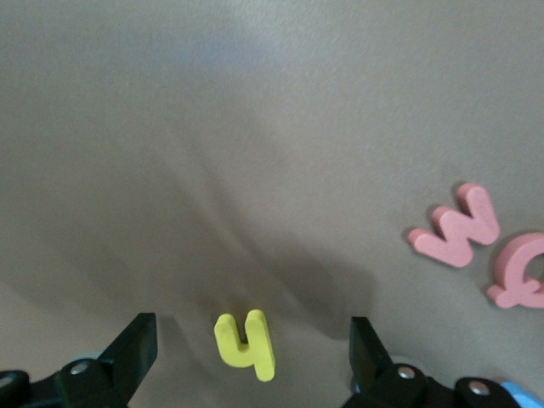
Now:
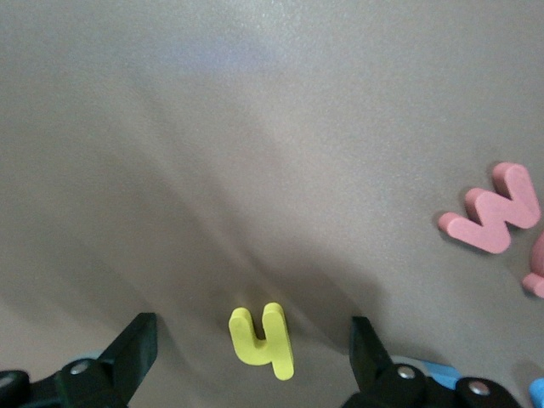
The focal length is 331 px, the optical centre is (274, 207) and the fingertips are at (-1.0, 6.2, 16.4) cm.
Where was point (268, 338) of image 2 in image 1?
[250, 342]
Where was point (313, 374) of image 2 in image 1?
[294, 374]
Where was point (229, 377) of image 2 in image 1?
[215, 378]
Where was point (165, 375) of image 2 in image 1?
[163, 374]
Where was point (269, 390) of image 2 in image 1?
[253, 390]
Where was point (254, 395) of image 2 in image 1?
[239, 395]
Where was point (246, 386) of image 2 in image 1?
[232, 386]
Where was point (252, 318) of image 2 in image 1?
[236, 323]
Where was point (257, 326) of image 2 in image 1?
[241, 331]
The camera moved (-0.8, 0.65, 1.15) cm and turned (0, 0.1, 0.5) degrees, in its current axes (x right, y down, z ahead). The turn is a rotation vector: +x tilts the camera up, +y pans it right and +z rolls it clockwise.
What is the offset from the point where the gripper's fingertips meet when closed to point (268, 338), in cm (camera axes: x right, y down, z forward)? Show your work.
Same point in image 1: (250, 342)
Lens distortion: small
Without the rotation = (250, 342) rotated by (0, -0.1, -0.5) degrees = (251, 342)
Parallax in x = 251 − 268 = -17 px
Pixels from centre = 251 − 274 = -23 px
Depth = (focal length × move right − pixels from centre × move ahead) / parallax = (331 × (-0.8) − (-23) × 1.15) / (-17) = (-264.8 − (-26.45)) / (-17) = -238.35 / (-17) = 14.0 cm
Right of the camera = (x − centre x) × depth / focal length = (268 − 274) × 14.0 / 331 = -0.3 cm
Down from the camera = (y − centre y) × depth / focal length = (338 − 207) × 14.0 / 331 = 5.5 cm
From the fingertips = (right, down, depth) − fingertips = (-0.3, 5.5, 14.0) − (-1.0, 6.2, 16.4) = (0.7, -0.7, -2.4) cm
Between the fingers? yes
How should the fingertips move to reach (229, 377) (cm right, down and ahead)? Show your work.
Same point in image 1: (215, 378)
Lens distortion: small
Without the rotation = (215, 378) rotated by (0, -0.1, -0.5) degrees = (216, 379)
Parallax in x = 216 − 229 = -13 px
Pixels from centre = 216 − 274 = -58 px
Depth = (focal length × move right − pixels from centre × move ahead) / parallax = (331 × (-0.8) − (-58) × 1.15) / (-13) = (-264.8 − (-66.7)) / (-13) = -198.1 / (-13) = 15.2 cm
Right of the camera = (x − centre x) × depth / focal length = (229 − 274) × 15.2 / 331 = -2.1 cm
Down from the camera = (y − centre y) × depth / focal length = (377 − 207) × 15.2 / 331 = 7.8 cm
From the fingertips = (right, down, depth) − fingertips = (-2.1, 7.8, 15.2) − (-1.0, 6.2, 16.4) = (-1.1, 1.6, -1.2) cm
Between the fingers? maybe
